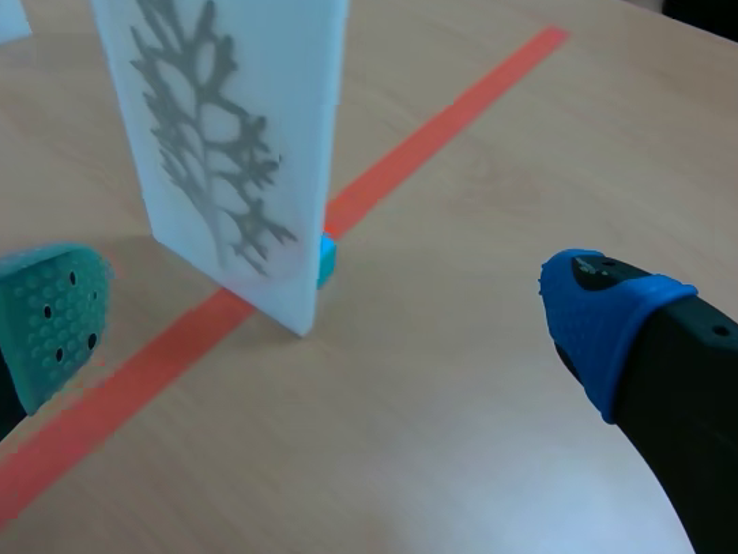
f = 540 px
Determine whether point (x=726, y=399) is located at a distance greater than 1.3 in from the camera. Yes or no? yes
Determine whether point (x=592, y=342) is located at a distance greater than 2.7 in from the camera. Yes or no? yes
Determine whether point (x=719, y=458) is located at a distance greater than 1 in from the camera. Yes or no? yes
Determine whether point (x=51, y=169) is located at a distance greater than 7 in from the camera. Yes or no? yes
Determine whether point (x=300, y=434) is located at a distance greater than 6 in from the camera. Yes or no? yes
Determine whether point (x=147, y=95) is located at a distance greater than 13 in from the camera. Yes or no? no
